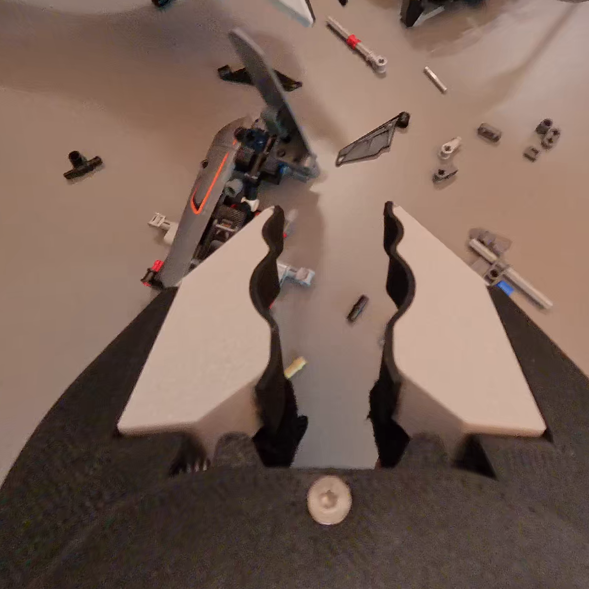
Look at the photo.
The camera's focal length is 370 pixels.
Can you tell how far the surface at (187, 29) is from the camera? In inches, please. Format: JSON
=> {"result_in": 10.4}
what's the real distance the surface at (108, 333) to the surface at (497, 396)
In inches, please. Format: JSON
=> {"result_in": 8.4}
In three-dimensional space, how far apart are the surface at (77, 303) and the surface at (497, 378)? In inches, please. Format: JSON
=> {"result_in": 9.1}
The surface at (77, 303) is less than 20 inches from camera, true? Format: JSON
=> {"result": true}
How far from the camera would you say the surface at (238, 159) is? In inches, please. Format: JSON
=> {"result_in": 8.1}
